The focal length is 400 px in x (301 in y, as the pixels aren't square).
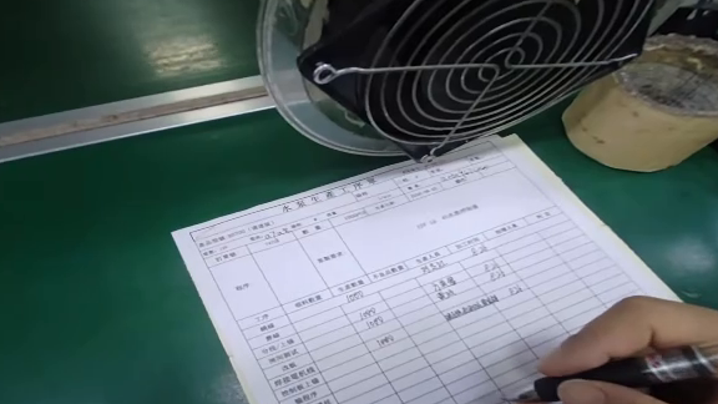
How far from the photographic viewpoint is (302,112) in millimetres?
193

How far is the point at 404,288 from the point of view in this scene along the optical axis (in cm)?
19.7

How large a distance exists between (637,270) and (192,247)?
237 mm

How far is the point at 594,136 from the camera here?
0.243 meters

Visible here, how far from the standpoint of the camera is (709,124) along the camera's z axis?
205 mm

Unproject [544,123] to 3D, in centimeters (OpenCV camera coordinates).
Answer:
(12.0, -6.3, 26.9)

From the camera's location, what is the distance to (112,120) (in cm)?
26.9

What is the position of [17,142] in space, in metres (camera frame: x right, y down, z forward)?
(-0.207, -0.045, 0.258)

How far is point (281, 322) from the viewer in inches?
7.30

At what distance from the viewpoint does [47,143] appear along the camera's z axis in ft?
0.862

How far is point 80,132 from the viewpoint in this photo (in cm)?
26.5

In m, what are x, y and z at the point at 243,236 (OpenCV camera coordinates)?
(-0.062, 0.026, 0.214)

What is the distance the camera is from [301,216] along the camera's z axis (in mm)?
224
